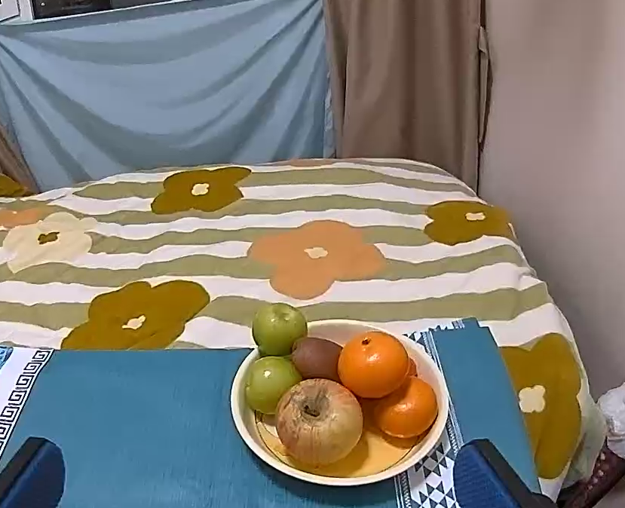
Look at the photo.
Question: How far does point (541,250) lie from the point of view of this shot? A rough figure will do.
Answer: 117 centimetres

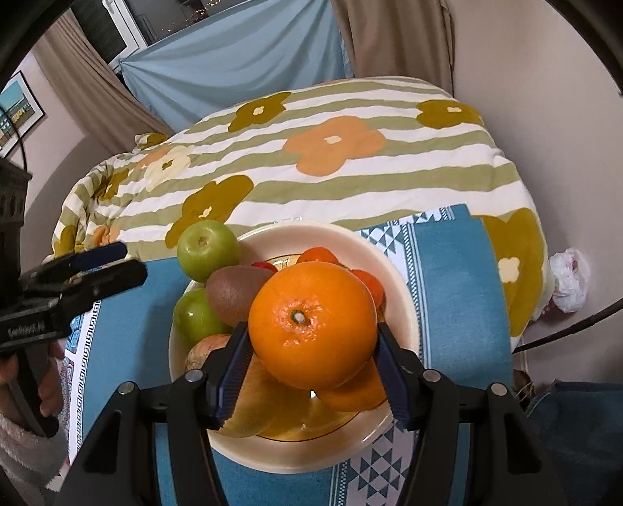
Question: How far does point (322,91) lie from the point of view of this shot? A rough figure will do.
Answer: 81 centimetres

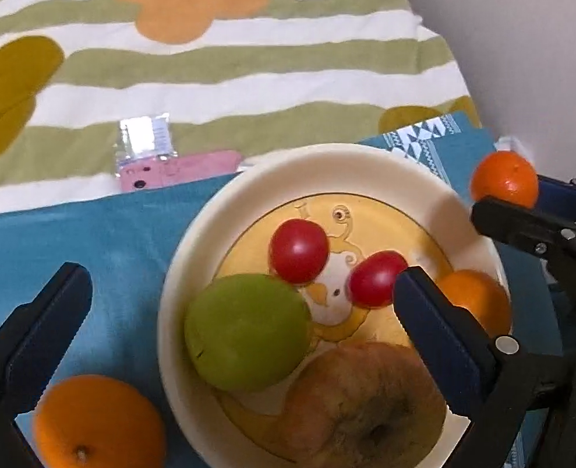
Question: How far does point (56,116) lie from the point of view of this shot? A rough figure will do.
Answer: 36 centimetres

